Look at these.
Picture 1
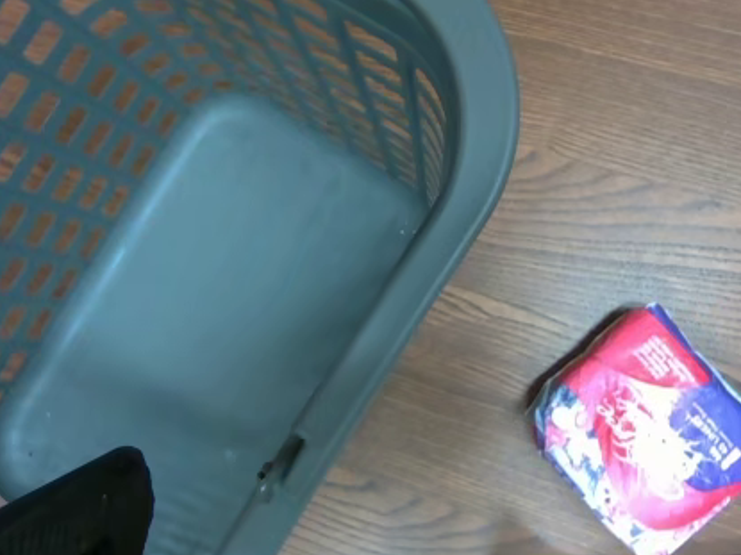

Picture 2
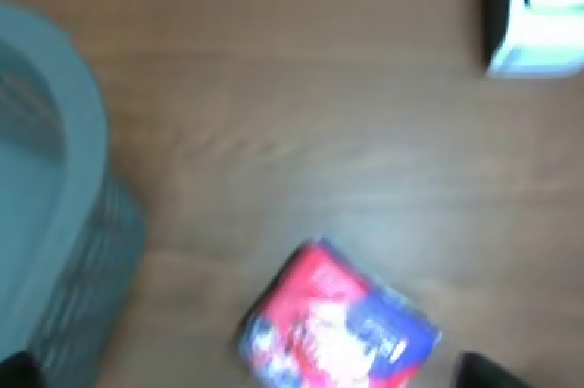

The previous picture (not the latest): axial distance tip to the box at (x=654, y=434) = 8.8 inches
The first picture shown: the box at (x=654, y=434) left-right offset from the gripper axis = 5.4 inches right
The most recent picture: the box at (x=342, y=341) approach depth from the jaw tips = 9.1 inches
